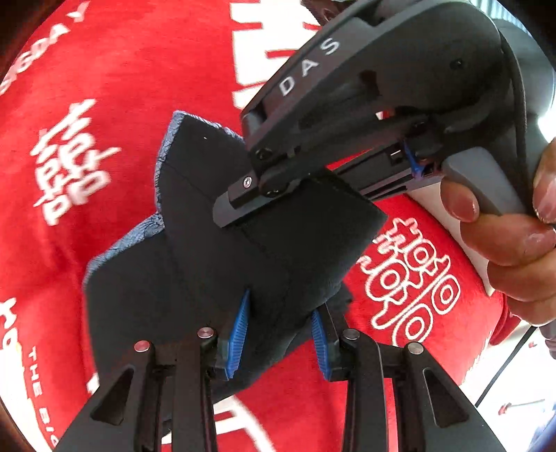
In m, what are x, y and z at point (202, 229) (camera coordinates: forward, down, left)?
(0.147, -0.004, 0.054)

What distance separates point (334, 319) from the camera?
0.287 feet

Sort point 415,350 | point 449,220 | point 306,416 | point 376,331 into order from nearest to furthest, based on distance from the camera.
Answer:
point 415,350
point 306,416
point 376,331
point 449,220

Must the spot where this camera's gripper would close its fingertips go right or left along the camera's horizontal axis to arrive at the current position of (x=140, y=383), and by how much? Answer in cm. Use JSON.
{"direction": "left", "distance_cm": 4.4}

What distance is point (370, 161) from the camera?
10.5 cm

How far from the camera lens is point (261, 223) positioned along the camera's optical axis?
4.57 inches

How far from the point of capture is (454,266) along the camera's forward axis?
25.8cm

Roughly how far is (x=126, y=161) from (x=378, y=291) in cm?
37.2

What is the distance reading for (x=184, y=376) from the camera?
0.172ft

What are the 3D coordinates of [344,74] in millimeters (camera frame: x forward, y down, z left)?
(44, -44, -18)

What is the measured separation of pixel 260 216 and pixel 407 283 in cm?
23.6

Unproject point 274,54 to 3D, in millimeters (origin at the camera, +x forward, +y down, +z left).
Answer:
(237, -275, 6)

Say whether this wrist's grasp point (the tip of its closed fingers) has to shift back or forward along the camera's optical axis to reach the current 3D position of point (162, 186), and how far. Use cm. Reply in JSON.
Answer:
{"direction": "forward", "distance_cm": 4.5}

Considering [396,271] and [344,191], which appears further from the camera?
[396,271]

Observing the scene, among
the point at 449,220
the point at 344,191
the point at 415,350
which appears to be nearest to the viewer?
the point at 415,350

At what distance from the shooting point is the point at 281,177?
0.272 feet

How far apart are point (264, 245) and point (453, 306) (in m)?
0.302

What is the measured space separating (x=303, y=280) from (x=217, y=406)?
0.626 feet

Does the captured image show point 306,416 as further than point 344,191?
Yes

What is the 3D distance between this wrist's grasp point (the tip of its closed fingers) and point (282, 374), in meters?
0.129

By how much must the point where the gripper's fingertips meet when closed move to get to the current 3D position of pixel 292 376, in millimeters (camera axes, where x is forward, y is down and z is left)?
(60, 114, -16)

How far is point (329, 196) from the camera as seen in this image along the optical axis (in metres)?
0.094

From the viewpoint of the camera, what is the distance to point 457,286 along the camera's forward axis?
9.39 inches

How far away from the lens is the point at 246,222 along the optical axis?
0.122 metres

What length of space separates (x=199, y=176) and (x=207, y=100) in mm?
169

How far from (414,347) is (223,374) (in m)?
0.072

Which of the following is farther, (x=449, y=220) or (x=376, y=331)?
(x=449, y=220)
